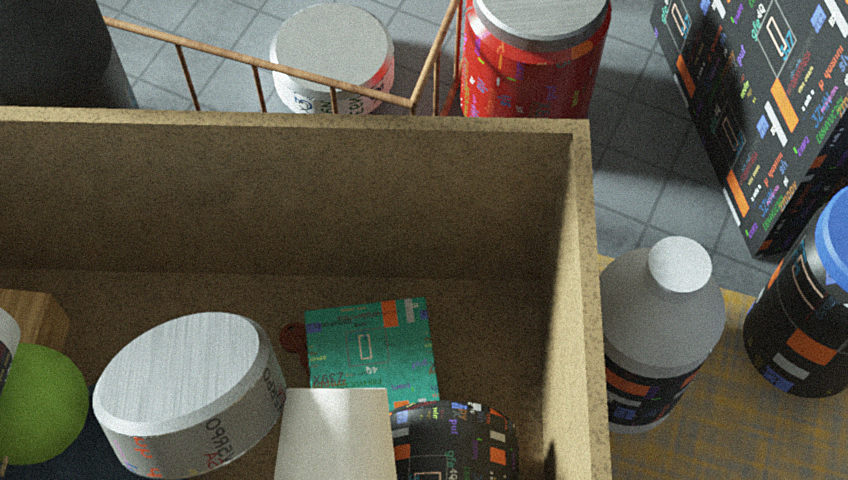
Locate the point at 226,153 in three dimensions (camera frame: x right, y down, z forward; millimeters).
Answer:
(-102, -45, 535)

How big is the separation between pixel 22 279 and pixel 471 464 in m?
0.322

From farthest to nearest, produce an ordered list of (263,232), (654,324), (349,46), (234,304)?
1. (349,46)
2. (234,304)
3. (263,232)
4. (654,324)

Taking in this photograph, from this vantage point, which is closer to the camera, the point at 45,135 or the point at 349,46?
the point at 45,135

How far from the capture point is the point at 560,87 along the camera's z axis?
64.1cm

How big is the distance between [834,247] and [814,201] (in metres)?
0.108

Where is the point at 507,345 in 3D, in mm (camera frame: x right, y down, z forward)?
(52, 65, 637)

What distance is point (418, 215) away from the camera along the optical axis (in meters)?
0.587

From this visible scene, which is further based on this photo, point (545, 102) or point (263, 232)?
point (545, 102)

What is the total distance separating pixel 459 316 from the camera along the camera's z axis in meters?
0.646

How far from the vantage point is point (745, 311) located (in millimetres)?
652

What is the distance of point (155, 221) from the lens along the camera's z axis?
23.64 inches

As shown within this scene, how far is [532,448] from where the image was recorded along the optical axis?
60.6 cm

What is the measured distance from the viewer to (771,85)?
598mm

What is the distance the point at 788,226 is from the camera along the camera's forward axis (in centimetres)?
63.8

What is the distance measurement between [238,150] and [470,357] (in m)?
0.199

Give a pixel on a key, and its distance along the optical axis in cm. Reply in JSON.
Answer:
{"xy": [296, 342], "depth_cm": 63.3}

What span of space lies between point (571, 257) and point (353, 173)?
12.6cm
